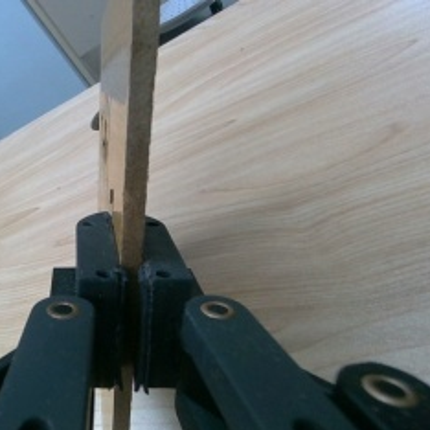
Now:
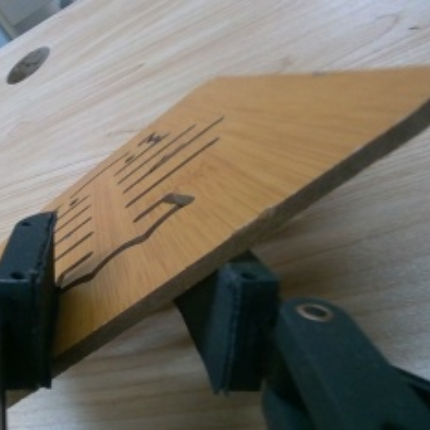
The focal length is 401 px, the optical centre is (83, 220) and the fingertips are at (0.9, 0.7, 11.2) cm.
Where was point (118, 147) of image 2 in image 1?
[214, 206]
